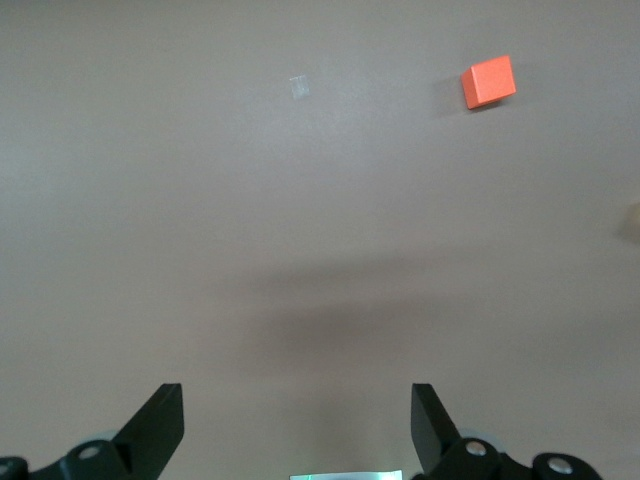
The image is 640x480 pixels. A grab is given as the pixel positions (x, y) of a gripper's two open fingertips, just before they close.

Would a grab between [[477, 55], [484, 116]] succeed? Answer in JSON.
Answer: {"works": true}

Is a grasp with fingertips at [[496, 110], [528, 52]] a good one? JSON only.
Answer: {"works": false, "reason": "slips"}

